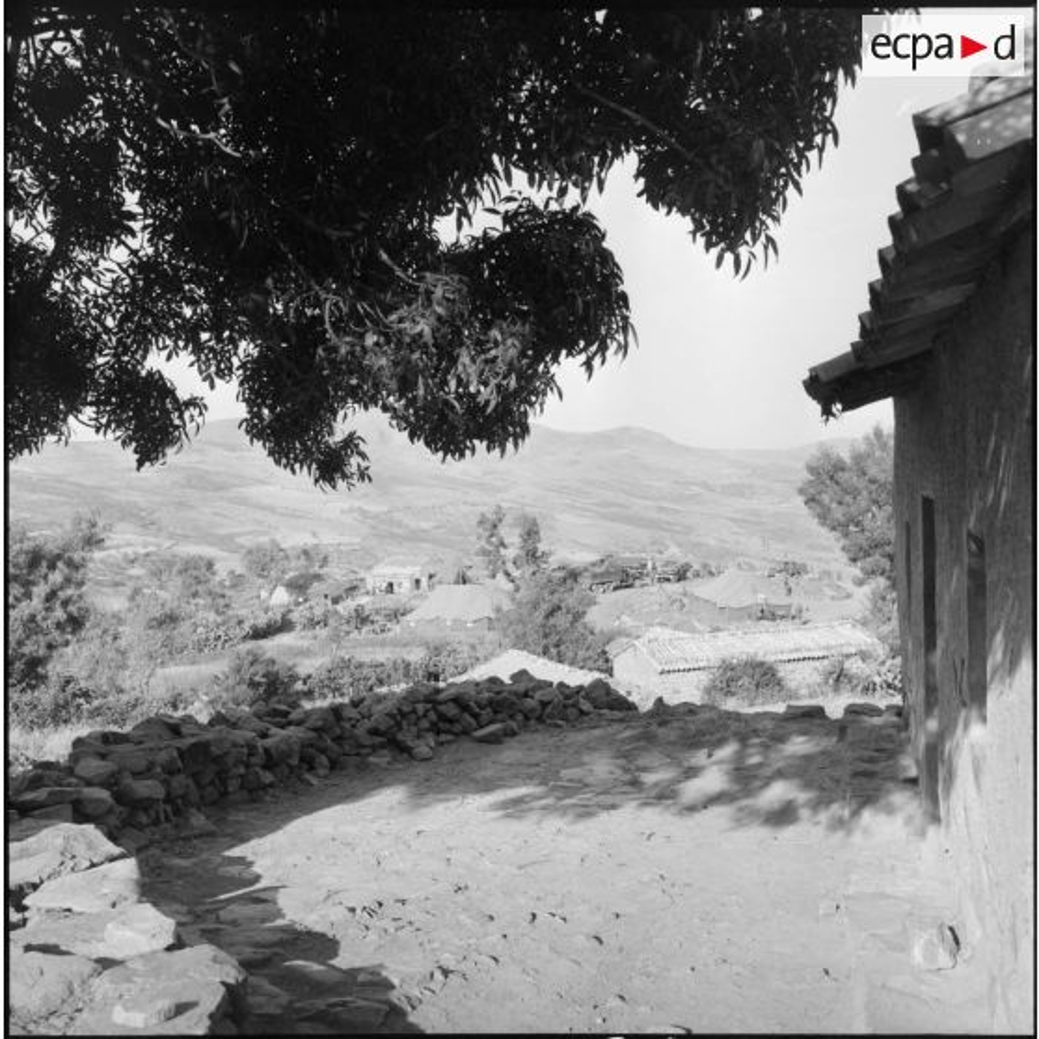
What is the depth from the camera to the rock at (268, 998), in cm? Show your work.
Edges: (245, 996), (290, 996)
Physical size across the view: about 17.3 cm
Size in pixels = 290 - 245 = 45 px
Focal length: about 920 px
Distance = focal length * physical size / size in pixels = 920 * 17.3 / 45 = 353.7 cm
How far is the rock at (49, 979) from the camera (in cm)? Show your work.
Edges: (9, 970), (100, 970)
Physical size across the view: about 30.4 cm
Size in pixels = 100 - 9 = 91 px
Distance = focal length * physical size / size in pixels = 920 * 30.4 / 91 = 307.3 cm
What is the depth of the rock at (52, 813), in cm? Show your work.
Edges: (30, 813), (73, 813)
Physical size across the view: about 28.4 cm
Size in pixels = 73 - 30 = 43 px
Distance = focal length * physical size / size in pixels = 920 * 28.4 / 43 = 607.6 cm
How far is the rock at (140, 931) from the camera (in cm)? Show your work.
Edges: (102, 933), (178, 933)
Physical size across the view: about 30.4 cm
Size in pixels = 178 - 102 = 76 px
Distance = focal length * physical size / size in pixels = 920 * 30.4 / 76 = 368.0 cm
